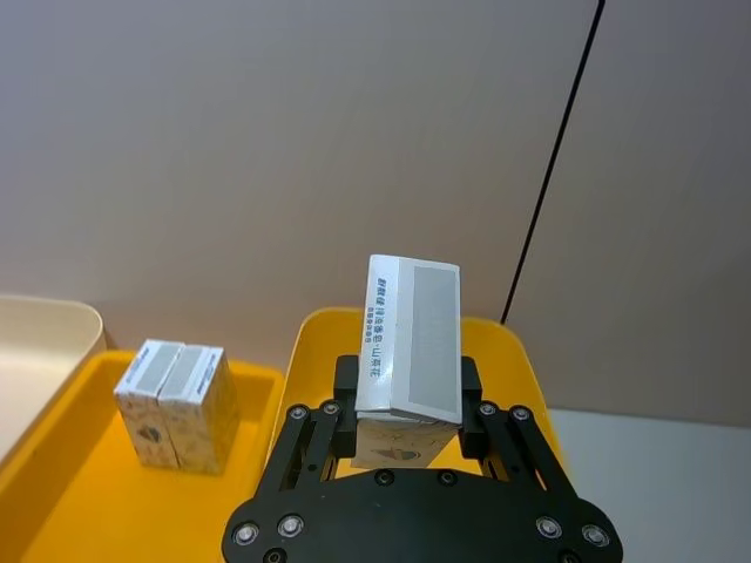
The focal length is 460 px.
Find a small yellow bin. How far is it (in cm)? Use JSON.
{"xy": [79, 499], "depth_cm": 38.0}
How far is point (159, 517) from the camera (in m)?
0.375
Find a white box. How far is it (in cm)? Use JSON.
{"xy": [136, 392], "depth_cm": 35.3}
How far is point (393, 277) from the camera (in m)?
0.164
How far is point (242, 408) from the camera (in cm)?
44.2
